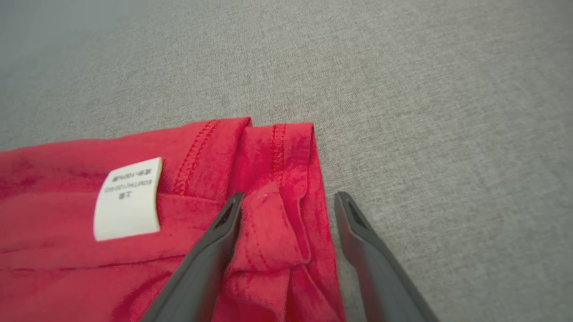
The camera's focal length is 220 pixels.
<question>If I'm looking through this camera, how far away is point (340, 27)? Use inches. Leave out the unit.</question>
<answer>5.5</answer>
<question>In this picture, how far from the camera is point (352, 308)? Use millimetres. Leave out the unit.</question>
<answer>79</answer>
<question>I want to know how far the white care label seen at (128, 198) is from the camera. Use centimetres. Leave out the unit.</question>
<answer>8.4</answer>
